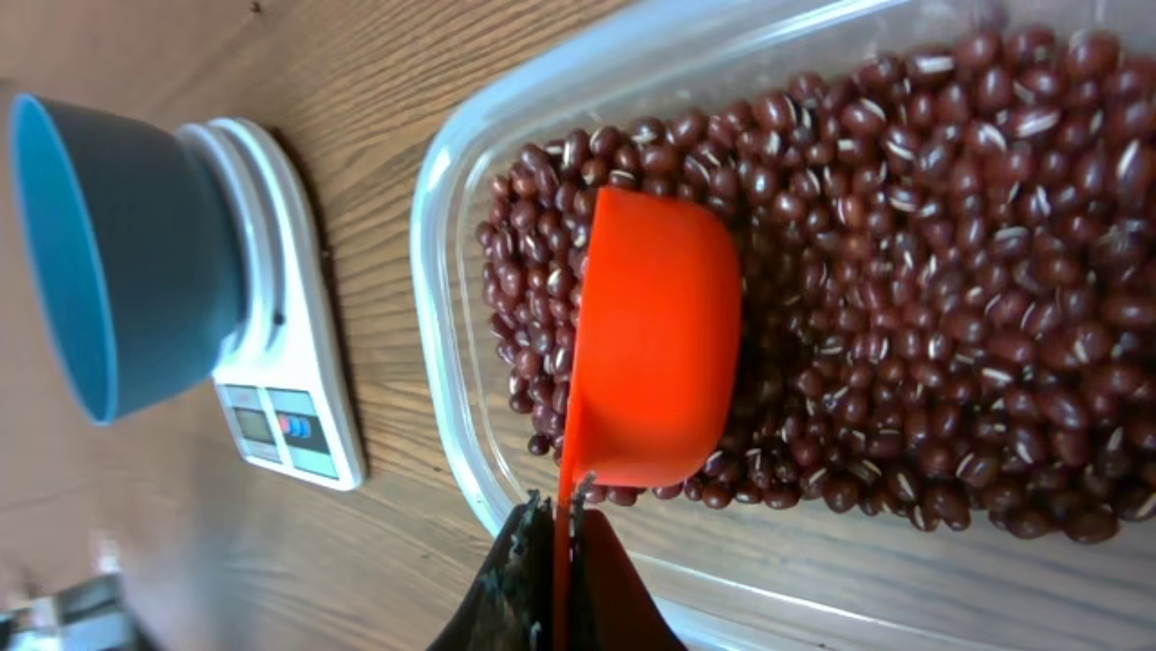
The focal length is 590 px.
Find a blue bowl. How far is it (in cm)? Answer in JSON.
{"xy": [130, 234], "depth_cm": 25.1}
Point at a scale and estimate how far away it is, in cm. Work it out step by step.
Position in the image: (279, 378)
Opposite edges: (226, 118), (300, 478)
Apparent span = √((300 - 226)² + (478 - 118)²) = 368 px
True span ≈ 21.5 cm
Depth = focal length · true span / apparent span = 590 · 21.5 / 368 = 34.5 cm
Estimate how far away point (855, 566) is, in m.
0.165
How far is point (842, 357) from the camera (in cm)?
12.5
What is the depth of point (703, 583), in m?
0.200
